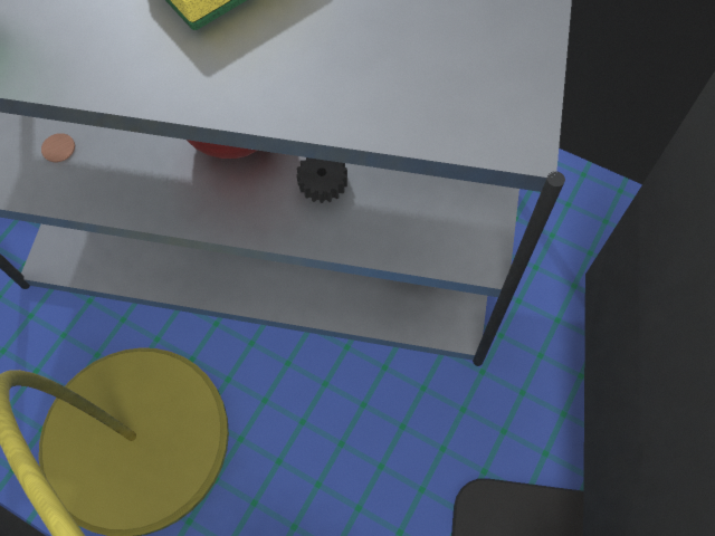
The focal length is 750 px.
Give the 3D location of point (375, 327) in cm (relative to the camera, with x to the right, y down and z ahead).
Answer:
(1.7, 5.4, 68.0)

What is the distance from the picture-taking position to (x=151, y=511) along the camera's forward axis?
2.014 ft

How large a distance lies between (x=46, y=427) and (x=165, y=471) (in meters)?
0.11

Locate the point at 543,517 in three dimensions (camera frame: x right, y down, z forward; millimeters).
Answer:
(152, 204, 614)

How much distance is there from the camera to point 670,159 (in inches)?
16.72

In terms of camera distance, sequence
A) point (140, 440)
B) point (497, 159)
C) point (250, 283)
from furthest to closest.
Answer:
point (250, 283) → point (140, 440) → point (497, 159)

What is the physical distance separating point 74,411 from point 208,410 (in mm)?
116

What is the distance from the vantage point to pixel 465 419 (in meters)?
0.66

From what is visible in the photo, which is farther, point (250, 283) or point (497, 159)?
point (250, 283)

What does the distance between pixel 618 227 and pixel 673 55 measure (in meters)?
0.66

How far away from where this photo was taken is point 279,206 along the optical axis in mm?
561

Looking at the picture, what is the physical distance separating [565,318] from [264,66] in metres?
0.40

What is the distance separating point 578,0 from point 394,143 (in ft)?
2.58

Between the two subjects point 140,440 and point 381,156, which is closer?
point 381,156

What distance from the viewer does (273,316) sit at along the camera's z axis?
2.250 ft

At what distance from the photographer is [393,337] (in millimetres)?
675

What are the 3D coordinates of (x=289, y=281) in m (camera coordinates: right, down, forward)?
(-0.063, 0.013, 0.700)

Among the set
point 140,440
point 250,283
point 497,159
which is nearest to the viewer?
point 497,159

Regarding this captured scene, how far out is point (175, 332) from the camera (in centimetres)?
69.7

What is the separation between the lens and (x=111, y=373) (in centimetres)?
66.3

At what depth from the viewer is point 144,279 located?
703 mm

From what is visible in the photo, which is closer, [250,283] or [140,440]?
[140,440]

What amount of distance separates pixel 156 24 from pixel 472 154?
201mm
